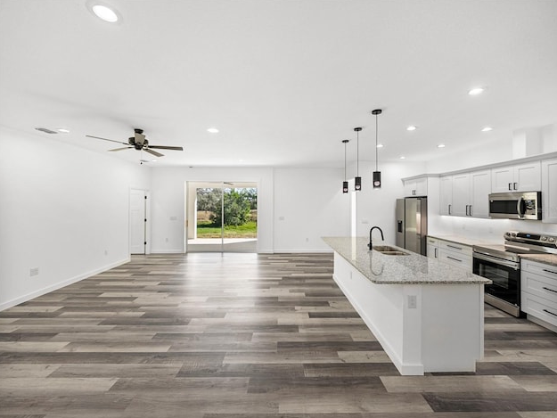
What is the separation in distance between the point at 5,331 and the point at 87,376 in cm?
177

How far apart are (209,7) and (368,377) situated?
300 centimetres

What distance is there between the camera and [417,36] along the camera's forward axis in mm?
1777

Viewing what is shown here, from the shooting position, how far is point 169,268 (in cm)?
629

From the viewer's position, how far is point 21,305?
4.00 m

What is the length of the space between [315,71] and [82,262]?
579cm

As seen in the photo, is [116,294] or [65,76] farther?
[116,294]

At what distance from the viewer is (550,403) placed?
1.98m

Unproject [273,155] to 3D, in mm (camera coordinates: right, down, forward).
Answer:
(-123, -1252, 6156)

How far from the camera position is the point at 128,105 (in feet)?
10.0

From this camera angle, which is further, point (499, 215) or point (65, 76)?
point (499, 215)

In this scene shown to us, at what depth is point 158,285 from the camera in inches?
196

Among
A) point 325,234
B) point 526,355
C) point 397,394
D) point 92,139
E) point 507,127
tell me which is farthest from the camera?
point 325,234

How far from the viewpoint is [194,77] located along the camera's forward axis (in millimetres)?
2398

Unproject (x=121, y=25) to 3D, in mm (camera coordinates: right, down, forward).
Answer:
(-1006, -1178, 1697)

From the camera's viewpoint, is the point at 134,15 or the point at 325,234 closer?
the point at 134,15

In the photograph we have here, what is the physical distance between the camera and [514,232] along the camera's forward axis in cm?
419

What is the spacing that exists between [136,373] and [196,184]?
6868 mm

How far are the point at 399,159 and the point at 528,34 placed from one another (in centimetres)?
524

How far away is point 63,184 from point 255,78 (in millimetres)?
4540

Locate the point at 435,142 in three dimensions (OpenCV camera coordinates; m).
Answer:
(2.91, -1.24, 4.86)

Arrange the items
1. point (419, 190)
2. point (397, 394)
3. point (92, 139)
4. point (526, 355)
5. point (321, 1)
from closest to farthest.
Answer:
point (321, 1)
point (397, 394)
point (526, 355)
point (92, 139)
point (419, 190)

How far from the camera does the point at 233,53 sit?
6.58 ft
